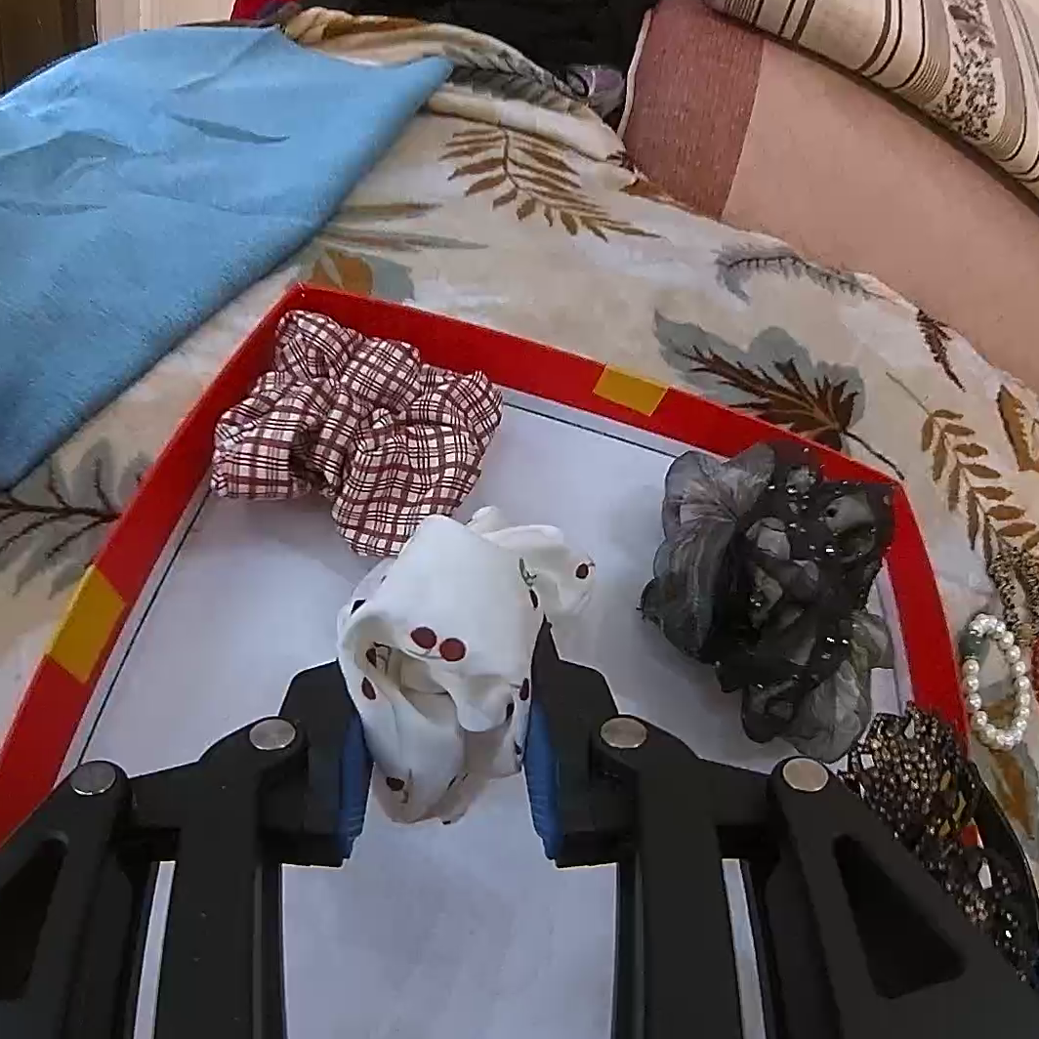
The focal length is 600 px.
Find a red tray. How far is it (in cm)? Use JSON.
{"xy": [660, 396], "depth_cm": 20.9}
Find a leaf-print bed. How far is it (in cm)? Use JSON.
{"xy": [553, 270], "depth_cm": 30.7}
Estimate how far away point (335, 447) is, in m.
0.152
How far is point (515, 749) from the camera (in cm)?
9.0
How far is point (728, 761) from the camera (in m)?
0.141
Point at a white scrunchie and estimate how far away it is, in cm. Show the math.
Location: (445, 670)
Edges: (338, 617), (528, 696)
Apparent size = √((528 − 338)² + (696 − 617)²) = 206 px
Real size ≈ 3.1 cm
Distance from the camera = focal length × real size / apparent size = 600 × 3.1 / 206 = 9.0 cm
